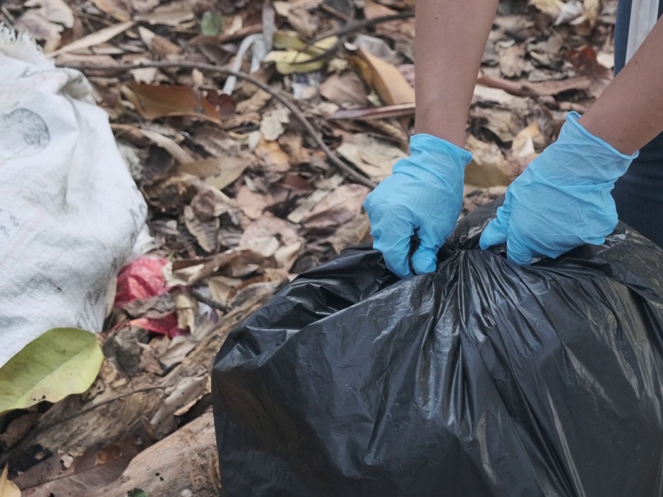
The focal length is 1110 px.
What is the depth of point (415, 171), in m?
1.088
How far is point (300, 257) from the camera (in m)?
1.589
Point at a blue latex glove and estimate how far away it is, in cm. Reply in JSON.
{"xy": [559, 197], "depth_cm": 105.4}
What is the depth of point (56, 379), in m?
1.243
